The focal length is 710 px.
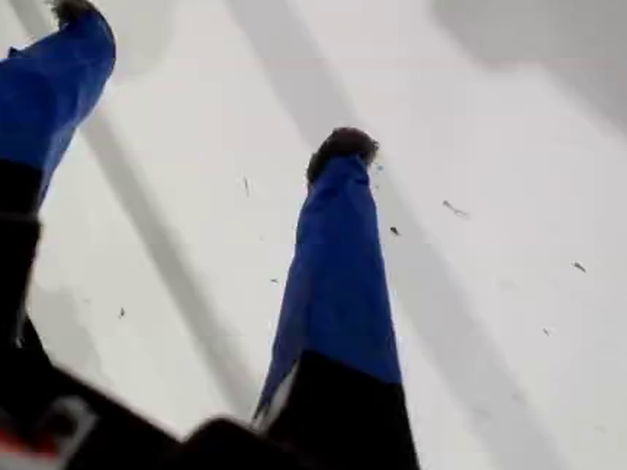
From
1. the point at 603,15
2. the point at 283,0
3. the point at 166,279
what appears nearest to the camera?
the point at 603,15

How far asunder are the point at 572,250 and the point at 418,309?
2.99 inches

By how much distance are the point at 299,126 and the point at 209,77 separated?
0.05m

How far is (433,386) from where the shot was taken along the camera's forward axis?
30.0cm

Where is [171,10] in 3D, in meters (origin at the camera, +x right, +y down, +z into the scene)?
(-0.061, -0.098, 0.305)

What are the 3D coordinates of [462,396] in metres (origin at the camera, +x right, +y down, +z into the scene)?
(0.060, 0.065, 0.291)

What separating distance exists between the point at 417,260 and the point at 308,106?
74 mm

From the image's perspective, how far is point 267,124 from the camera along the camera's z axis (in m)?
0.30

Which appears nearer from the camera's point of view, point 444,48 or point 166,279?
point 444,48

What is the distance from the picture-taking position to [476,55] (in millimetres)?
218

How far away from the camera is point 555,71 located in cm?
20.3

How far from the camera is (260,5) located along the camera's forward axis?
26.9cm

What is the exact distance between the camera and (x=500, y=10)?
20.5 cm

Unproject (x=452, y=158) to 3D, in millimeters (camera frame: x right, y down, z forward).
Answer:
(48, -26, 244)

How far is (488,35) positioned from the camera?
21.2 centimetres

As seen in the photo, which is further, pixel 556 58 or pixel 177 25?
pixel 177 25

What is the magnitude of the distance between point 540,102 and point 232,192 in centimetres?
16.3

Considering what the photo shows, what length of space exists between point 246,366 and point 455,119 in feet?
0.69

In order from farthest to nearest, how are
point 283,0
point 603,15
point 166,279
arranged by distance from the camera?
point 166,279 → point 283,0 → point 603,15

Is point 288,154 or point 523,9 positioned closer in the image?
point 523,9

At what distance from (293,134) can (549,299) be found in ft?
0.39

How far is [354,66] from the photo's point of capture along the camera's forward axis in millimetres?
253

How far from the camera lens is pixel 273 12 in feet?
0.88
